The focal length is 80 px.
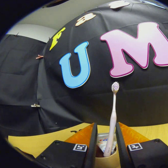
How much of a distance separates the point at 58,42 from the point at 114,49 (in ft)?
2.174

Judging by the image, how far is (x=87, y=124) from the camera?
557 mm

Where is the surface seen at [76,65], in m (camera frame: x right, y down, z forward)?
(-0.056, -0.143, 0.544)

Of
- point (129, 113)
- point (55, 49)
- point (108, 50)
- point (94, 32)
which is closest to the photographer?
point (129, 113)

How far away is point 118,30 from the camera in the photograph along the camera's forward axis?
32.4cm

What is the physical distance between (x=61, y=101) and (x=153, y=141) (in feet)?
2.423

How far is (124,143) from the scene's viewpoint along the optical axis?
0.054 m

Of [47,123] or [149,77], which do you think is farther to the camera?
[47,123]

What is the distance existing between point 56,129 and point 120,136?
922 millimetres

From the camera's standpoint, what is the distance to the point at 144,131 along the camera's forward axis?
236mm

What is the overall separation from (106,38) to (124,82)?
30.1 centimetres

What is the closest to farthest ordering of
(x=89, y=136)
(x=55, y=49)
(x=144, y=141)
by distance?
(x=144, y=141) → (x=89, y=136) → (x=55, y=49)

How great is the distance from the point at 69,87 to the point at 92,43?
38.0 cm

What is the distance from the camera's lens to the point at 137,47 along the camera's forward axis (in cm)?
27.5

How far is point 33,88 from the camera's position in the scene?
946 mm

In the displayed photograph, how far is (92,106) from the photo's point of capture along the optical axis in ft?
1.666

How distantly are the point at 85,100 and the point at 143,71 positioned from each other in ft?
1.304

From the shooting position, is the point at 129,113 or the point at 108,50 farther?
the point at 108,50

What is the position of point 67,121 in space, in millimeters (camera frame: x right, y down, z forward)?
(-172, 384, 673)

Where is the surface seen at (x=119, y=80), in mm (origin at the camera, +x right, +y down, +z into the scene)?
(166, -23, 358)

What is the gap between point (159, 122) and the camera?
219mm

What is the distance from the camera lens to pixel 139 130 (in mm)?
261

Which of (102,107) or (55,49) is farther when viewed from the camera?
(55,49)
